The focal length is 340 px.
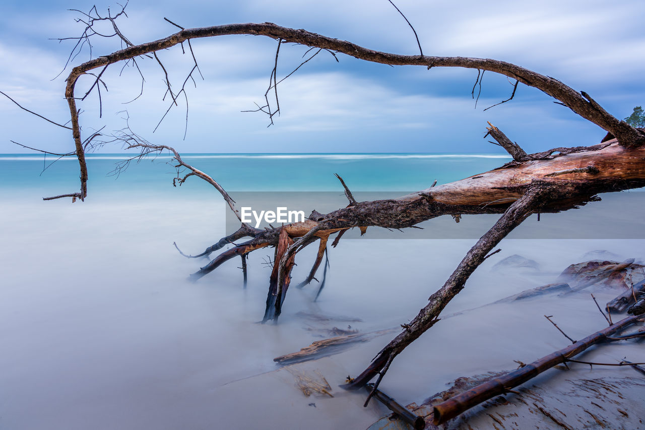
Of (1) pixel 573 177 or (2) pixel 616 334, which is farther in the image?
(2) pixel 616 334

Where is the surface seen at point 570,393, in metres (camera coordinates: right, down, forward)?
(1.21, 0.88, 1.67)

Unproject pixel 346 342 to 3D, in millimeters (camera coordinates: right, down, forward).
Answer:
(183, 950, 2547)

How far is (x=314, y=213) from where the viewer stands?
9.96 feet

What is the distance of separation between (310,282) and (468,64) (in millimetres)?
2958

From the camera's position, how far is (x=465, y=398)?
4.59 ft

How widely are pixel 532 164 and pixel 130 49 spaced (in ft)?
7.62

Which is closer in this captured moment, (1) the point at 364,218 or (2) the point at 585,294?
(1) the point at 364,218

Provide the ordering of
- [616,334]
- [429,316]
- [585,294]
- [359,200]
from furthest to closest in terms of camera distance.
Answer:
[359,200]
[585,294]
[616,334]
[429,316]

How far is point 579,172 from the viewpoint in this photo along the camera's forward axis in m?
1.86

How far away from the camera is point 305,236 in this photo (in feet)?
8.91

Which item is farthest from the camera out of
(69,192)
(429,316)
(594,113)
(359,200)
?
(69,192)

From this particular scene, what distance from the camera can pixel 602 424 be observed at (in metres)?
1.46

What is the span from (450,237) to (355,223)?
470 cm

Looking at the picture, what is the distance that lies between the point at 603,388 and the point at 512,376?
1.69 feet

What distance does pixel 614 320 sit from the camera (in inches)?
103

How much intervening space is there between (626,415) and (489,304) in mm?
1718

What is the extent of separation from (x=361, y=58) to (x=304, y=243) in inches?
60.8

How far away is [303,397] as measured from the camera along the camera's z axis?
6.28ft

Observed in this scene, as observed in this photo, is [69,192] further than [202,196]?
Yes

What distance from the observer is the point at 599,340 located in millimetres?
2137

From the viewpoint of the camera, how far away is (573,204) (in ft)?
6.42

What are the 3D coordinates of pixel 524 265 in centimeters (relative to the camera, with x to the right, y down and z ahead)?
(270, 68, 455)
